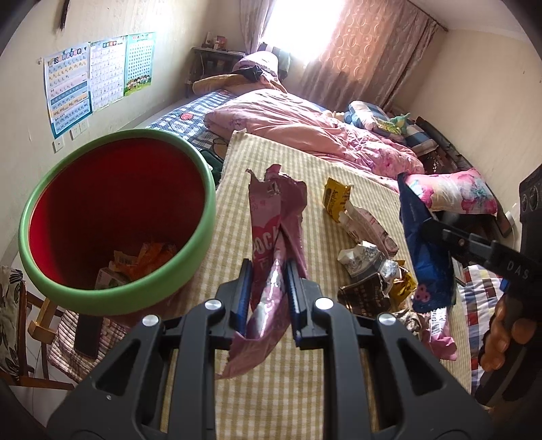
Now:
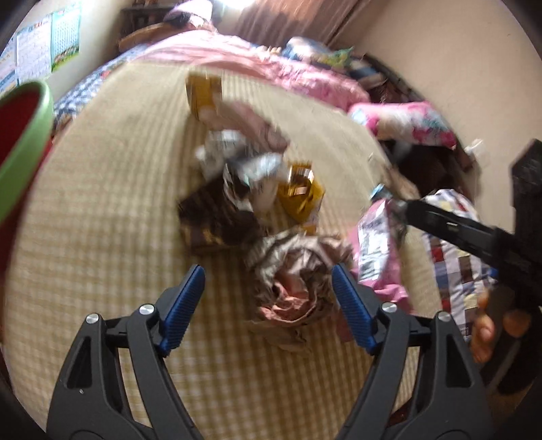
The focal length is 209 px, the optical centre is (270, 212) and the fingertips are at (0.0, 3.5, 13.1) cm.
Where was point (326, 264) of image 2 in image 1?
[420, 326]
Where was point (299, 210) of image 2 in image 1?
[400, 293]
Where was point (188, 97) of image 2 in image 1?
[327, 197]
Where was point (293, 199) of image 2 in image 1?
[396, 285]
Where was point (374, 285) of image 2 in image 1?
[438, 337]
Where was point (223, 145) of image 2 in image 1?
[368, 251]
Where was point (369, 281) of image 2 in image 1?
[436, 335]
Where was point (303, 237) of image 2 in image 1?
[410, 312]
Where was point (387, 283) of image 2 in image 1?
[443, 336]
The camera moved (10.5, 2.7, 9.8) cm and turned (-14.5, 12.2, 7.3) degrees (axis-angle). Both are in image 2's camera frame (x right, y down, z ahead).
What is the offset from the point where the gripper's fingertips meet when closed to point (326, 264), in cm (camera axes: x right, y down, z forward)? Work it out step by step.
Match in image 1: (420, 326)
Lens distortion: too large to triangulate
Depth by eye ≈ 11.9 cm
Right of the camera ≈ 3.3 cm
Down from the camera ≈ 3.1 cm
From the fingertips = (right, down, depth) − fingertips = (3.3, 3.1, 11.9) − (0.0, 3.5, 13.1) = (3.3, -0.4, -1.2) cm
Would the fingertips close on that exact spot? maybe
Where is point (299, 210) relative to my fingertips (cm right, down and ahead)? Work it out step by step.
Match in image 1: (400, 293)
Lens distortion: too large to triangulate
Depth by eye ≈ 18.1 cm
Right of the camera = (x − centre x) × depth ÷ focal length = (299 − 270) × 18.1 ÷ 209 = 2.5 cm
Down from the camera = (y − centre y) × depth ÷ focal length = (210 − 212) × 18.1 ÷ 209 = -0.2 cm
From the fingertips = (right, down, depth) − fingertips = (2.5, -0.2, 18.1) − (0.0, 3.5, 13.1) = (2.5, -3.7, 5.0) cm
Would the fingertips close on that exact spot? no
